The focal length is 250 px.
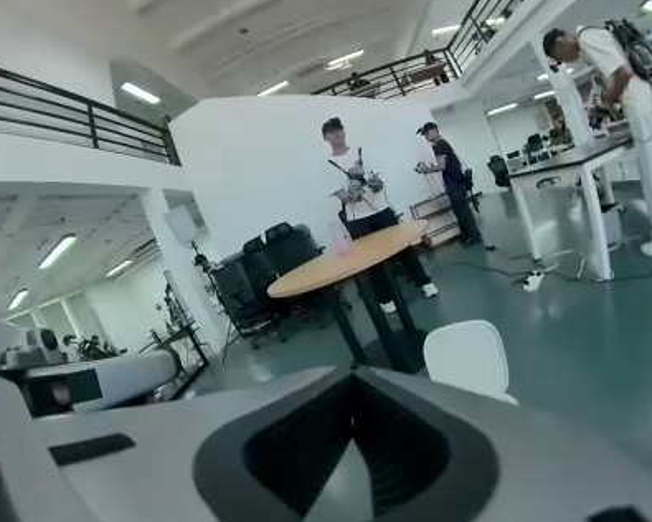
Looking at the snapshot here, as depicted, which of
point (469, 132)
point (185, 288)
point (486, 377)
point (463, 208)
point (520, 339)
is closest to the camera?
point (486, 377)

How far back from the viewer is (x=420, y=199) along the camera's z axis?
3.27 m

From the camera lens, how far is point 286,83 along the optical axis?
21.422 ft

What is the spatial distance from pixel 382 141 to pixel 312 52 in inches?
201.71

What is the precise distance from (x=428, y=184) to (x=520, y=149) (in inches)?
190.09

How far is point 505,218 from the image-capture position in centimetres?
289.9

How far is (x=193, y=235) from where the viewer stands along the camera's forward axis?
2584 mm

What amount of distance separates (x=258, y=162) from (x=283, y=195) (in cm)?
62.5

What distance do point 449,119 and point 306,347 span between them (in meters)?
5.84

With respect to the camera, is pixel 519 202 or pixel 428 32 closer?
pixel 519 202

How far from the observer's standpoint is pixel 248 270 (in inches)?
122.27

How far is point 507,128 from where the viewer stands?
17.252ft

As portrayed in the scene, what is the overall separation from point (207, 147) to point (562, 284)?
176.94 inches

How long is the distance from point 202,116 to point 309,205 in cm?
230.0

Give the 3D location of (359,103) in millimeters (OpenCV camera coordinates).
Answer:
(433, -2243, 3141)

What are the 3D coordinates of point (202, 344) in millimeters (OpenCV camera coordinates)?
(-1692, 1134, 3185)

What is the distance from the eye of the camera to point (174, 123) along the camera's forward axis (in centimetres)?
349.8

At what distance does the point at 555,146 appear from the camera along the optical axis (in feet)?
13.97

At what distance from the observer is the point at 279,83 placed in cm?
649.0

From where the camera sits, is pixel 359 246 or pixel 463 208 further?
pixel 463 208

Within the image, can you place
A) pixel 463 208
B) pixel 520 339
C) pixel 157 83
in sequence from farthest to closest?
pixel 157 83
pixel 463 208
pixel 520 339

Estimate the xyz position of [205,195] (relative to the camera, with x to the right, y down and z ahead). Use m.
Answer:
(-1.887, -0.994, 3.654)

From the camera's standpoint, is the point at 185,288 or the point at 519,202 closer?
the point at 519,202
